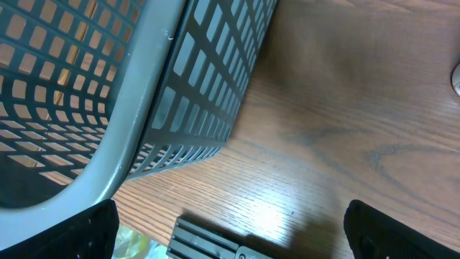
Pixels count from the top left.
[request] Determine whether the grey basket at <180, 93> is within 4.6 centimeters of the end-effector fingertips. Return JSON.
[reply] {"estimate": false}
